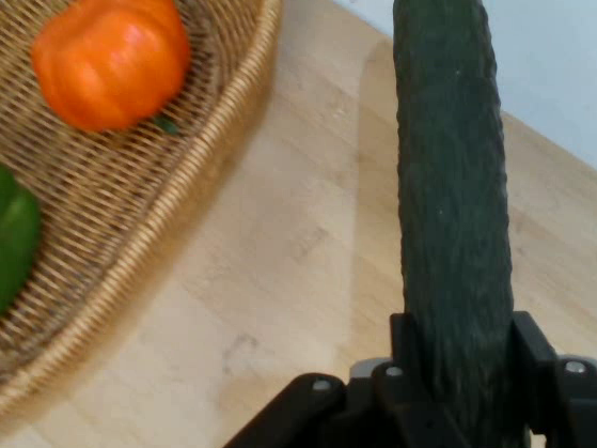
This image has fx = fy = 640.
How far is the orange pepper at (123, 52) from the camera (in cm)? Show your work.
Actual size ≈ 8.0 cm
Edge pixels: (49, 105), (179, 12)
Apparent size = sqrt((179 - 49)^2 + (105 - 12)^2) = 160 px
Depth = focal length * actual size / apparent size = 640 * 8.0 / 160 = 32.0 cm
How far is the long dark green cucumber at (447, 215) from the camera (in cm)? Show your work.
Actual size ≈ 2.9 cm
Edge pixels: (399, 219), (508, 212)
Apparent size = sqrt((508 - 399)^2 + (219 - 212)^2) = 109 px
Depth = focal length * actual size / apparent size = 640 * 2.9 / 109 = 17.0 cm
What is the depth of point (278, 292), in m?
0.33
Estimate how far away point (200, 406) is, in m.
0.31
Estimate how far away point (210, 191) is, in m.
0.35
